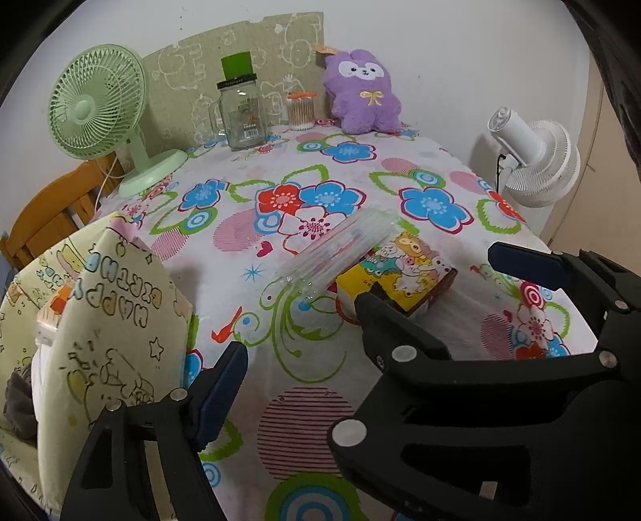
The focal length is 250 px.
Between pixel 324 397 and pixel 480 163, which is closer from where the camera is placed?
pixel 324 397

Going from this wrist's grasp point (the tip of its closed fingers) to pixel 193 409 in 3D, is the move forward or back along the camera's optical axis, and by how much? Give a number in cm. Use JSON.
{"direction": "back", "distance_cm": 6.4}

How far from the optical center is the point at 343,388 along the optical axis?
5.15 inches

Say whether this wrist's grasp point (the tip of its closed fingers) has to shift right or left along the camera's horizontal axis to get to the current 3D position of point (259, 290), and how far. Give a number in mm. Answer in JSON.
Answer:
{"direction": "left", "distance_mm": 47}

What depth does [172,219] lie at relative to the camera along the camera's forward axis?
0.859 feet

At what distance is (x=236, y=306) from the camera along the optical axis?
0.564 feet

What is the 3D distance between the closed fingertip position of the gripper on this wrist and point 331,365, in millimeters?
19

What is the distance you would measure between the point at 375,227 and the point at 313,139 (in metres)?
0.29

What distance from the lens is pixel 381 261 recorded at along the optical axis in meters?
0.15

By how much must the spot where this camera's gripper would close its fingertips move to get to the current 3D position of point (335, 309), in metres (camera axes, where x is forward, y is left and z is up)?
(0.035, -0.009, 0.015)

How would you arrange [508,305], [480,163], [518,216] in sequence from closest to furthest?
[508,305] < [518,216] < [480,163]

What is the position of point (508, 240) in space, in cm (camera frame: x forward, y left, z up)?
(19.7, -18.8, 4.1)

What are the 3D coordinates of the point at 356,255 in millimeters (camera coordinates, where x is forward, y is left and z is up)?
(163, -22, 16)

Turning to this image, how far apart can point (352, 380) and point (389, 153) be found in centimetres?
32.5

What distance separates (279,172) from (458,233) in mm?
232

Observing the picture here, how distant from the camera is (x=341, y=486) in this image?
0.09 meters

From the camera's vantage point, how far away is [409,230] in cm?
21.1

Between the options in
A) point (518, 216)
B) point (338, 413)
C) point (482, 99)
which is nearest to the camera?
point (338, 413)

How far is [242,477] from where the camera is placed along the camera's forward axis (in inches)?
3.86

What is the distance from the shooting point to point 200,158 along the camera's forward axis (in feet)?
1.31

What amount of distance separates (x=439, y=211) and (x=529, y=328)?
0.481 feet

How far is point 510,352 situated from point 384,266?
0.11m

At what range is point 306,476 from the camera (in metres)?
0.10

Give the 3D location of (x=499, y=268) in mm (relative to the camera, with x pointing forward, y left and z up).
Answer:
(127, -112, 7)

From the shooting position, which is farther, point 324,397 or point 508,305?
point 508,305

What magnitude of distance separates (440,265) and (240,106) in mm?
399

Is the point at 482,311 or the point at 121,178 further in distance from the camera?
the point at 121,178
